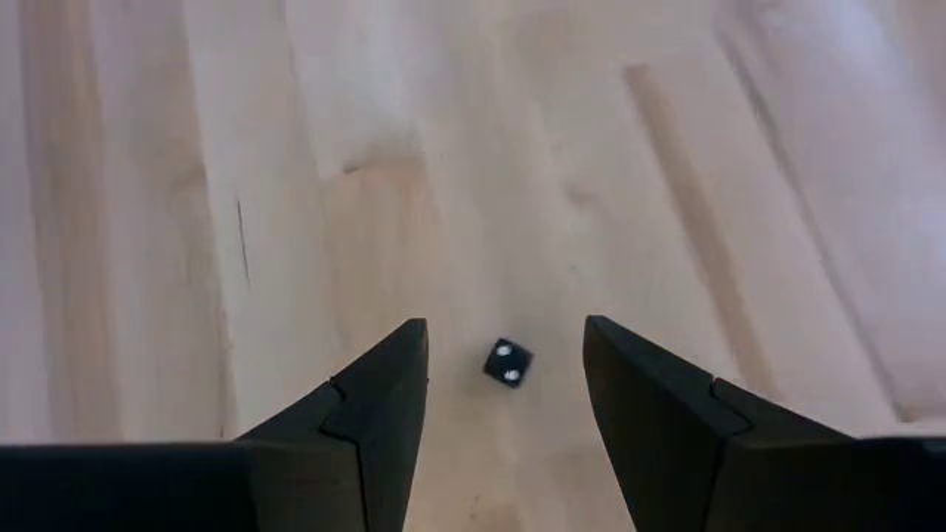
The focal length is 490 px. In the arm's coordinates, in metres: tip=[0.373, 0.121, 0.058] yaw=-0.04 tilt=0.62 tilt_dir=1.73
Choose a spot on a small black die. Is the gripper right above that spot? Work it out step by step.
Small black die: pixel (510, 356)
Where the gripper would land: (527, 363)
Gap right in the picture ≈ -0.006 m
Gap up in the picture ≈ 0.002 m
Picture right, in the arm's axes = (cos(yaw), sin(yaw)) = (cos(-0.04), sin(-0.04)) = (0.999, -0.040)
Picture up, in the arm's axes = (-sin(yaw), cos(yaw)) = (0.040, 0.999)
Move = gap right * picture right + gap up * picture up = -0.006 * (0.999, -0.040) + 0.002 * (0.040, 0.999) = (-0.006, 0.002) m
Target = tip + move = (0.373, 0.121) + (-0.006, 0.002) = (0.367, 0.123) m
Distance to move = sqrt((-0.006)^2 + 0.002^2) = 0.006 m
Lined up (within 0.02 m)? 0.006 < 0.02, so yes
